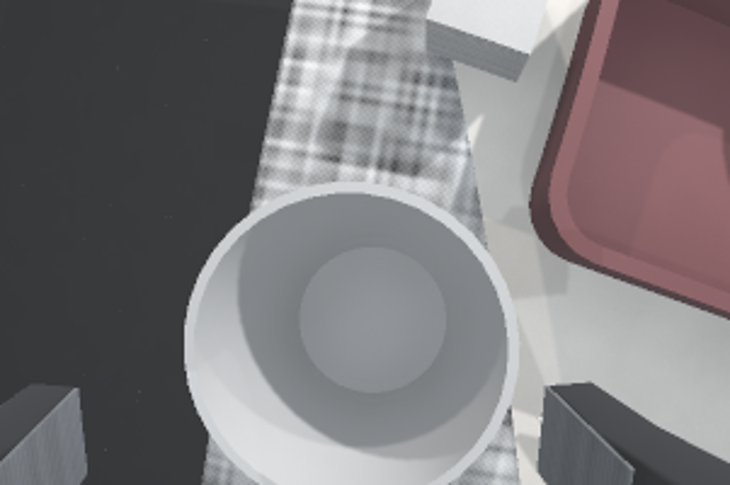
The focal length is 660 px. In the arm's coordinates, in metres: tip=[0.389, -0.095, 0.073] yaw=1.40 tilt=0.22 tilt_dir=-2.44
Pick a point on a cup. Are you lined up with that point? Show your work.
Cup: pixel (350, 347)
Where the gripper would land: (369, 345)
Error right in the picture ~ -0.008 m
Error up in the picture ~ 0.000 m
Picture right, in the arm's axes = (cos(yaw), sin(yaw)) = (cos(1.40), sin(1.40)) = (0.170, 0.985)
Picture up, in the arm's axes = (-sin(yaw), cos(yaw)) = (-0.985, 0.170)
Move = error right * picture right + error up * picture up = -0.008 * (0.170, 0.985) + 0.000 * (-0.985, 0.170) = (-0.001, -0.008) m
New position = tip + move = (0.389, -0.095) + (-0.001, -0.008) = (0.388, -0.103) m
Distance to move = sqrt((-0.001)**2 + (-0.008)**2) = 0.008 m
Lined up (within 0.02 m)? 0.008 < 0.02, so yes
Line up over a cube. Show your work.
Cube: pixel (488, 3)
Where the gripper would land: (369, 345)
Error right in the picture ~ 0.046 m
Error up in the picture ~ 0.122 m
Picture right, in the arm's axes = (cos(yaw), sin(yaw)) = (cos(1.40), sin(1.40)) = (0.170, 0.985)
Picture up, in the arm's axes = (-sin(yaw), cos(yaw)) = (-0.985, 0.170)
Move = error right * picture right + error up * picture up = 0.046 * (0.170, 0.985) + 0.122 * (-0.985, 0.170) = (-0.112, 0.066) m
New position = tip + move = (0.389, -0.095) + (-0.112, 0.066) = (0.277, -0.029) m
Distance to move = sqrt((-0.112)**2 + 0.066**2) = 0.130 m
Lined up to begin with (within 0.02 m)? 0.130 >= 0.02, so no
